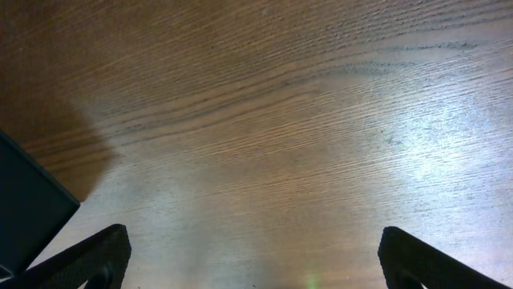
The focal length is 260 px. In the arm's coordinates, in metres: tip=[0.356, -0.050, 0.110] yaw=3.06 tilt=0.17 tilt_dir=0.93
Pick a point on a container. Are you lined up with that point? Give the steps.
Container: at (28, 201)
Where the gripper would land: (270, 104)
Error right in the image ≈ -0.222 m
Error up in the image ≈ -0.097 m
Image right, in the arm's axes = (cos(yaw), sin(yaw)) = (cos(3.06), sin(3.06)) = (-0.997, 0.082)
Image up, in the arm's axes = (-sin(yaw), cos(yaw)) = (-0.082, -0.997)
Move = error right × image right + error up × image up = -0.222 × (-0.997, 0.082) + (-0.097) × (-0.082, -0.997) = (0.229, 0.079) m
Target = tip + move = (0.356, -0.050) + (0.229, 0.079) = (0.585, 0.029) m
Length of the move = √(0.229² + 0.079²) = 0.242 m
Lined up (within 0.02 m)? 0.242 ≥ 0.02, so no
